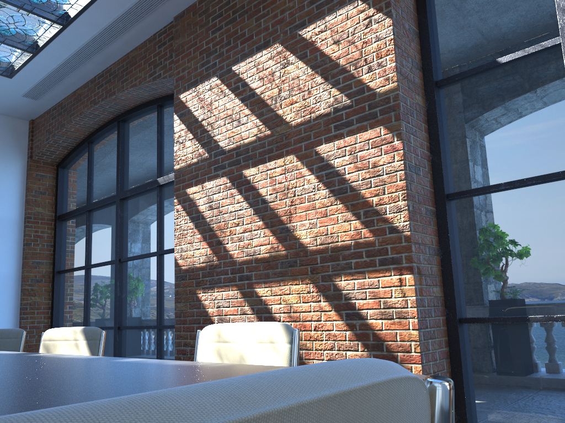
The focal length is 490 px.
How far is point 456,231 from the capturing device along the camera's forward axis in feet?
10.8

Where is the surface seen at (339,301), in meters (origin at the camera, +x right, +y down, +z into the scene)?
(0.38, 0.48, 3.30)

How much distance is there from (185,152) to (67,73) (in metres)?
2.55

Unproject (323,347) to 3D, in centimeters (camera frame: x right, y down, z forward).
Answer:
(28, 80, 336)

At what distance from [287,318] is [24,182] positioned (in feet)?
18.1

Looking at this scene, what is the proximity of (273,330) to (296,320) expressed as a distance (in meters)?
1.82

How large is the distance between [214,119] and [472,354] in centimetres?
286

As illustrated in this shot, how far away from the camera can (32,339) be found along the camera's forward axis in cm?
695

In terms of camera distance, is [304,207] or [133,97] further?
[133,97]

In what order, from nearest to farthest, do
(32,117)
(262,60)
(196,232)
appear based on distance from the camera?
(262,60), (196,232), (32,117)

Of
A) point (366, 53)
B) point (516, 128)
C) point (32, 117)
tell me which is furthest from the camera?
point (32, 117)

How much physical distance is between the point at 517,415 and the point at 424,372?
64 centimetres

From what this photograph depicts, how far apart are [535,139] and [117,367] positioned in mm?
2747

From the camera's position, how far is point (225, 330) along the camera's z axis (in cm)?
193

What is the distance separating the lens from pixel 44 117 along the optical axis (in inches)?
281

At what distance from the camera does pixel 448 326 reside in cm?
319

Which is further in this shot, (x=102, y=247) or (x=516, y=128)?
(x=102, y=247)

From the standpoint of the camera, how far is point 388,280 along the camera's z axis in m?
3.07

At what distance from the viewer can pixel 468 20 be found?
338 cm

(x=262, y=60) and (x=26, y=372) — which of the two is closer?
(x=26, y=372)

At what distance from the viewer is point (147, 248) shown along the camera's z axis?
19.1 feet

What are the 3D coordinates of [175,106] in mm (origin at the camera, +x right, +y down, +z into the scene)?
(-1057, -1234, 4840)

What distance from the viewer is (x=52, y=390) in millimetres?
1043
